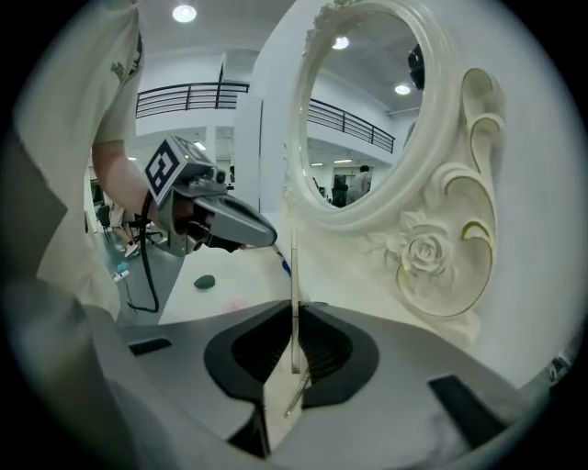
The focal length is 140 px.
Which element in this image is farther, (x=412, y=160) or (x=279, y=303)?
(x=412, y=160)

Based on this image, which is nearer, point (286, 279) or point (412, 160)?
point (412, 160)

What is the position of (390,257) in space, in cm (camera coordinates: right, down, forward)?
(15.1, 4.1, 19.0)

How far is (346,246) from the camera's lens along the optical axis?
0.925 feet

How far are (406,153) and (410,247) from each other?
0.404 ft

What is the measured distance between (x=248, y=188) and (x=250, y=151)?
1.223 feet

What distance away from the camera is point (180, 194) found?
130 mm

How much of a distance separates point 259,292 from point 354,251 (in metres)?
0.232

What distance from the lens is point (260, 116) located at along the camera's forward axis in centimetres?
110.0

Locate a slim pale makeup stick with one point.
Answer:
(294, 275)

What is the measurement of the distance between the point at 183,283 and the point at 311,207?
0.407m

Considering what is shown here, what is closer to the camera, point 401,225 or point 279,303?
point 279,303

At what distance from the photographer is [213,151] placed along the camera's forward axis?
2809mm

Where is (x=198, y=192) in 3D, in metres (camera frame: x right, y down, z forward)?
(-0.115, -0.048, 0.147)

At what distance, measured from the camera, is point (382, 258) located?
0.203m

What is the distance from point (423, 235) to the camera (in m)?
0.135

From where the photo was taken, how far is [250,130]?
1132mm

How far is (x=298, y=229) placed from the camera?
480 mm
